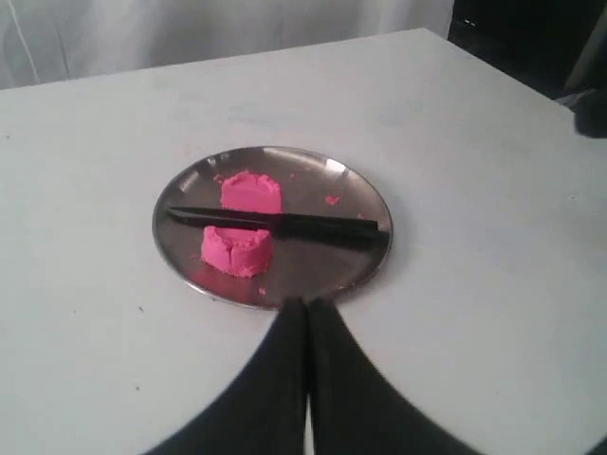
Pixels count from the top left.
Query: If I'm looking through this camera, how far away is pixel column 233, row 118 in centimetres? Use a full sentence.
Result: Pixel column 233, row 118 lies at roughly 69.2 centimetres from the camera.
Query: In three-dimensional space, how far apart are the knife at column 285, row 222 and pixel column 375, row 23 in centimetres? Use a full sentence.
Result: A straight line from the knife at column 285, row 222 to pixel column 375, row 23 would be 67.8 centimetres long.
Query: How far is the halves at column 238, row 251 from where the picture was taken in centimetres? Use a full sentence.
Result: The z-distance from the camera to the halves at column 238, row 251 is 44.7 centimetres.
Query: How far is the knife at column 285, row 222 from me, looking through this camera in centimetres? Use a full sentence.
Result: The knife at column 285, row 222 is at a depth of 51.0 centimetres.
